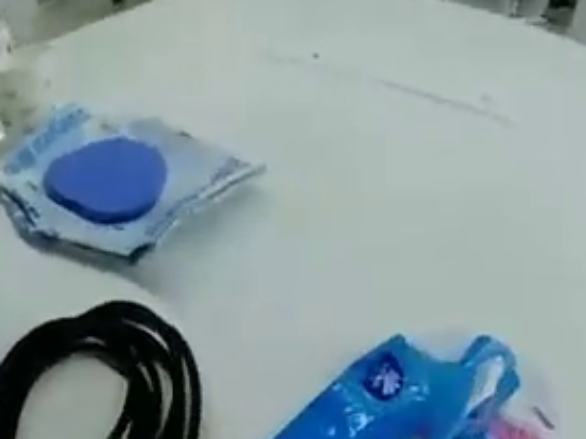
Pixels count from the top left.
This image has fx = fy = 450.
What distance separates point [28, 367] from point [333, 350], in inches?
6.0 inches
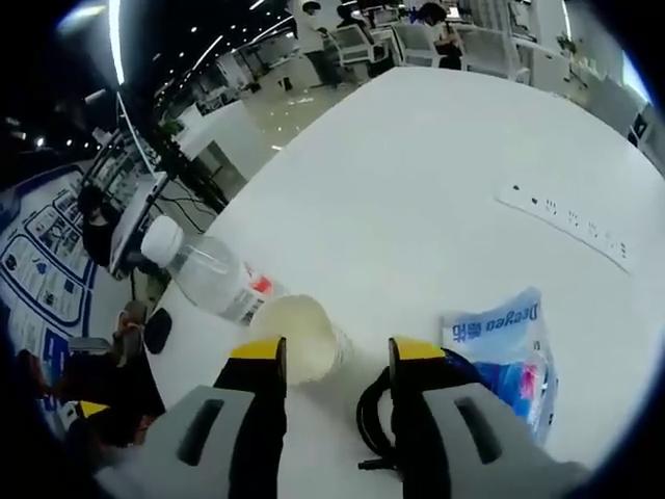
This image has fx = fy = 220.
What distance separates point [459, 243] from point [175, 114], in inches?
243.0 inches
